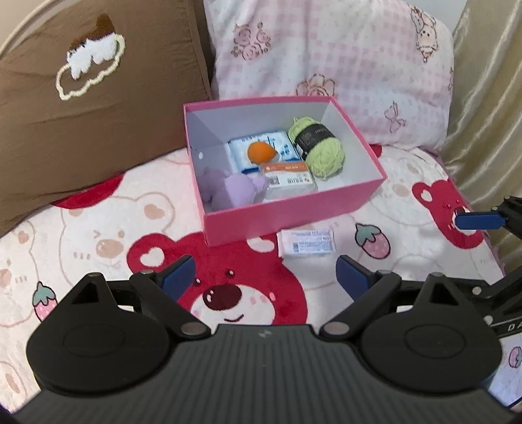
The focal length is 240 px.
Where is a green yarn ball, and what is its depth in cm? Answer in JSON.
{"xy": [321, 152], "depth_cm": 41.7}
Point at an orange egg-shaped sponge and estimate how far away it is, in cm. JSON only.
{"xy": [259, 152], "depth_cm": 40.8}
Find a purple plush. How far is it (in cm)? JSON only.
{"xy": [233, 192], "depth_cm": 36.6}
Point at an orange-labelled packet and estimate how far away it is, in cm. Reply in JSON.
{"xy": [289, 179], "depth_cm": 40.6}
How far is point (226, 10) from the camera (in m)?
0.33
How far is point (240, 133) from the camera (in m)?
0.45
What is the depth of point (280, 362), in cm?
4.6
